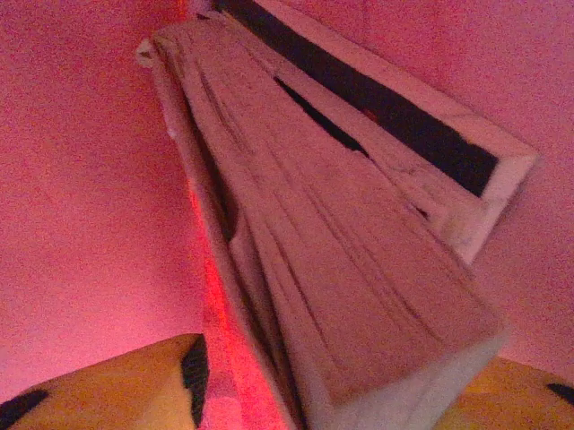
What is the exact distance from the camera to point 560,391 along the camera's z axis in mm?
60

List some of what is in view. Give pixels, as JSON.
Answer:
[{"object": "books", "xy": [359, 269]}]

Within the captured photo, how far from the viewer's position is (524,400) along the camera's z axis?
0.058 meters

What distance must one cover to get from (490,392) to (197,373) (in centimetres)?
6.4

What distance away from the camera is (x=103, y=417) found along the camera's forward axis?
57 mm

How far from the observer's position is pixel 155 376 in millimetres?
68

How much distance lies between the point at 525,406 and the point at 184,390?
6.5 centimetres

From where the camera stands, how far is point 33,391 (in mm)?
64

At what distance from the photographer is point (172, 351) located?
0.079 metres

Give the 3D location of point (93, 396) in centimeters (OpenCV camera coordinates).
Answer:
(-3.5, 3.2, 6.2)

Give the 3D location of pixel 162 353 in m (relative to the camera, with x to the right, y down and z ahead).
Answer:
(-0.028, 0.031, 0.078)

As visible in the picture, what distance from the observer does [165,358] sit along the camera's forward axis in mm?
75

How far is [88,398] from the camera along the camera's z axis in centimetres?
6.2
